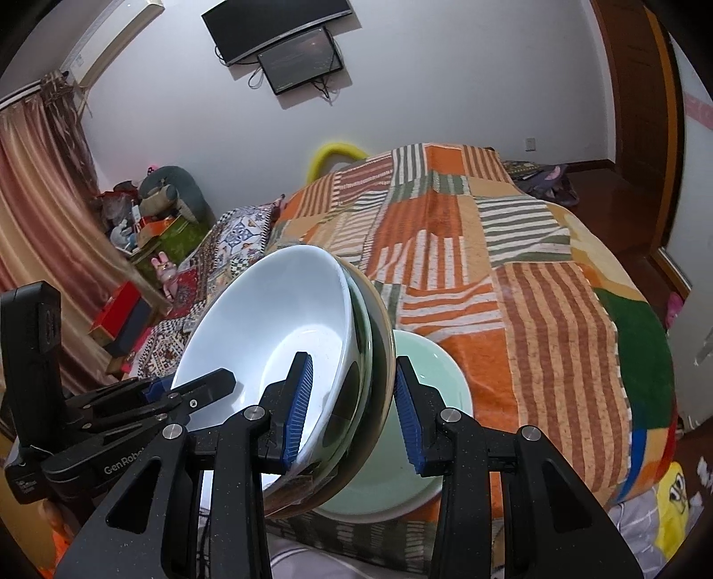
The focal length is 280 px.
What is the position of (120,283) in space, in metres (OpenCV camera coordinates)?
(-1.460, -0.081, 1.310)

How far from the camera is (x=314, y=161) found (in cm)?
146.2

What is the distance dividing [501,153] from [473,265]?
1.572 metres

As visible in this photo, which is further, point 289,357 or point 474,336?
point 474,336

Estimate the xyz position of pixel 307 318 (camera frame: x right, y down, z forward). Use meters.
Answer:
(-0.025, 0.013, 0.160)

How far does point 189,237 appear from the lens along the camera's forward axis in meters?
1.491

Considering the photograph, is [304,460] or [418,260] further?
[418,260]

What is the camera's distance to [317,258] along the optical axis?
0.134 m

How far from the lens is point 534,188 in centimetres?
116.6

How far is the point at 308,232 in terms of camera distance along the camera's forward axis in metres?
0.670

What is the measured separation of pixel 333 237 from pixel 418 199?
0.197 metres

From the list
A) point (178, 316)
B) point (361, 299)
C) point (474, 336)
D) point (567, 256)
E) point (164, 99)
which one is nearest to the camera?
point (361, 299)

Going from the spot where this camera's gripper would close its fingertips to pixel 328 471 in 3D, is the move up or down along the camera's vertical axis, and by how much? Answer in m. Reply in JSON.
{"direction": "down", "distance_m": 0.024}

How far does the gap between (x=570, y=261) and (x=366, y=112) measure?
4.654 feet

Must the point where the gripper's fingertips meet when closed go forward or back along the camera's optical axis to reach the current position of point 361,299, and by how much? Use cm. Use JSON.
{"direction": "back", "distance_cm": 2.4}

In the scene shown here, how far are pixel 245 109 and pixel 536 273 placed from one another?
1.642m

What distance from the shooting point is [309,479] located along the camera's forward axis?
0.079 m

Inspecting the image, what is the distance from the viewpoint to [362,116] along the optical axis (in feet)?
4.256

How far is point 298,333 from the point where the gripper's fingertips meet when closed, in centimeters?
4.9

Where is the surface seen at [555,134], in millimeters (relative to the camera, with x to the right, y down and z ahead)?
(1391, -1090, 1215)

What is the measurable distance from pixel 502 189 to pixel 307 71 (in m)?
1.192

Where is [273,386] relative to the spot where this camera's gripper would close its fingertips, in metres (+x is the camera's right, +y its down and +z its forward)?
(-0.027, -0.005, -0.039)

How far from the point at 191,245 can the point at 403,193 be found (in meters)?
1.433

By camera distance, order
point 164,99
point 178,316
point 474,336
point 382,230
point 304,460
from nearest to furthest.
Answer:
point 304,460 < point 474,336 < point 382,230 < point 178,316 < point 164,99

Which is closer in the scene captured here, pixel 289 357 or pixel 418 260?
pixel 289 357

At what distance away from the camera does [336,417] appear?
0.274 ft

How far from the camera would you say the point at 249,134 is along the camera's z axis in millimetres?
1350
